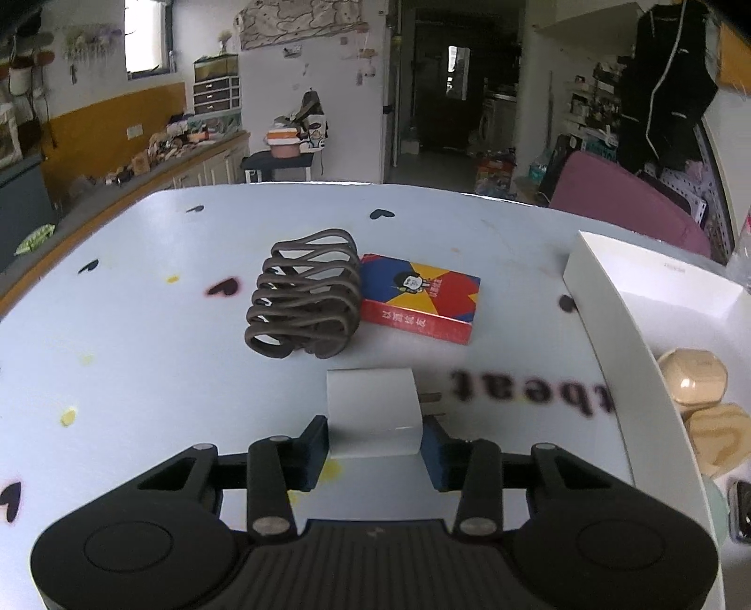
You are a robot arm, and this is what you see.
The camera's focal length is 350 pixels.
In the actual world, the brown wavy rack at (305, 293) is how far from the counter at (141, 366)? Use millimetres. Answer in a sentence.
The 3D distance between the brown wavy rack at (305, 293) and the counter at (141, 366) comes to 124 millimetres.

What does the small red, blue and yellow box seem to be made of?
It seems to be made of printed cardboard.

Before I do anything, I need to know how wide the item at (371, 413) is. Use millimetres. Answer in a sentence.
The breadth of the item at (371, 413) is about 38 millimetres.

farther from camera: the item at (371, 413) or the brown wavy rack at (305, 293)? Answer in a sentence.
Between the item at (371, 413) and the brown wavy rack at (305, 293), the object deeper in the scene is the brown wavy rack.

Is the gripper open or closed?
Partly open, around a white block

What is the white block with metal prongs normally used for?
It looks like a plug adapter, used to power or charge devices from a wall outlet.

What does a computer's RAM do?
It temporarily holds the data and programs the computer is currently using.

